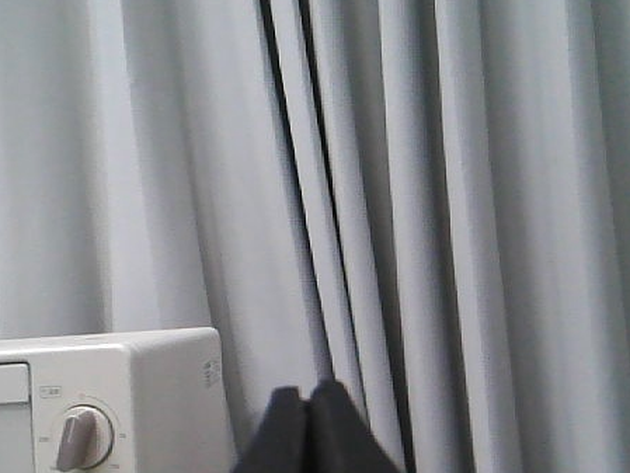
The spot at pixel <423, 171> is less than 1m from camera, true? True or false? true
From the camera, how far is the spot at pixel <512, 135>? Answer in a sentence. The range from the camera to the spot at pixel <512, 135> is 0.725m.
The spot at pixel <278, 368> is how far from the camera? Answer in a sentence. The spot at pixel <278, 368> appears at a camera distance of 0.727m.
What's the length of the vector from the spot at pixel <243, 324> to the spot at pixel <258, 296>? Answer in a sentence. The spot at pixel <243, 324> and the spot at pixel <258, 296> are 0.034m apart.
